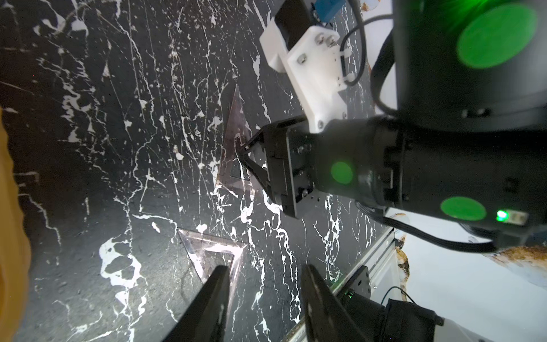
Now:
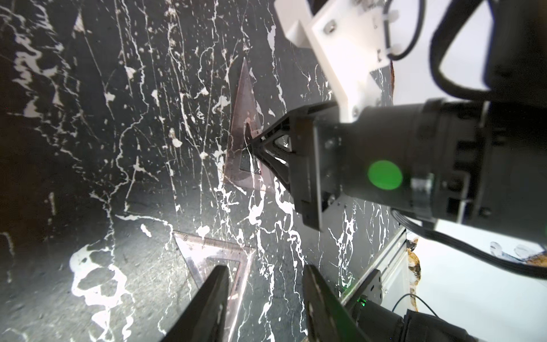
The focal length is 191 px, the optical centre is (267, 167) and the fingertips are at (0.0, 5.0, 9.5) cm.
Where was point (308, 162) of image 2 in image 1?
[284, 164]
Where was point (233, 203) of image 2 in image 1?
[226, 204]
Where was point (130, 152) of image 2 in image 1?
[143, 165]
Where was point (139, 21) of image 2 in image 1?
[149, 64]
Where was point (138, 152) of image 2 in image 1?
[149, 165]
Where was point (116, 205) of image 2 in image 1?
[133, 206]
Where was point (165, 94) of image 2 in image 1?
[169, 118]
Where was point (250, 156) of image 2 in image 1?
[240, 165]
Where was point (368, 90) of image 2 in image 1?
[334, 106]
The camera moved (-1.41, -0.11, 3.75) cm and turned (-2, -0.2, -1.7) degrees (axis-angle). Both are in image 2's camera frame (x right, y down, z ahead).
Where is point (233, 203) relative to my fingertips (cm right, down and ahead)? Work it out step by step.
Same point in image 1: (226, 204)
Lens distortion: small
Corrected for the turn = (226, 204) rotated by (2, 0.2, 1.7) degrees = (226, 196)
Disparity in x = 226 - 233 = -7 px, too small to triangulate
Depth: about 18.4 cm
Right of the camera: about -3.3 cm
Down from the camera: about 3.2 cm
From the fingertips = (right, down, depth) - fingertips = (-3.3, 3.2, 18.4) - (0.0, 5.0, 9.5) = (-3.3, -1.8, 8.9) cm
Would the fingertips close on that exact spot? no
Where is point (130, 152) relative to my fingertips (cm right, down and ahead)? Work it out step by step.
Same point in image 1: (143, 165)
Lens distortion: small
Corrected for the turn = (143, 165) rotated by (2, 0.2, 1.7) degrees = (144, 155)
Disparity in x = 144 - 130 = 14 px
Pixels from centre = 144 - 267 = -123 px
Depth = (focal length * move right - pixels from centre * move ahead) / disparity = (191 * (-1.41) - (-123) * 3.75) / 14 = (-269.31 - (-461.25)) / 14 = 191.94 / 14 = 13.7 cm
Right of the camera = (x - centre x) * depth / focal length = (130 - 267) * 13.7 / 191 = -9.8 cm
Down from the camera = (y - centre y) * depth / focal length = (152 - 167) * 13.7 / 191 = -1.1 cm
From the fingertips = (right, down, depth) - fingertips = (-9.8, -1.1, 13.7) - (0.0, 5.0, 9.5) = (-9.8, -6.1, 4.2) cm
Would the fingertips close on that exact spot? no
